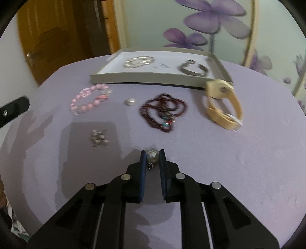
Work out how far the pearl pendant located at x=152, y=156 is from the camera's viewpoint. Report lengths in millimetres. 120 mm
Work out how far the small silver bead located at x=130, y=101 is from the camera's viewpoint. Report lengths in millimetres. 178 mm
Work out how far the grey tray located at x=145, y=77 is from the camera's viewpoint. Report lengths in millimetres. 203 mm
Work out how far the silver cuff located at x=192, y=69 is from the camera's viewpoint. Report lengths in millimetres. 255 mm
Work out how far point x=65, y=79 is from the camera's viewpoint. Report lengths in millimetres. 299 mm
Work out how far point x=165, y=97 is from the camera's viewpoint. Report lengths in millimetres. 189 mm
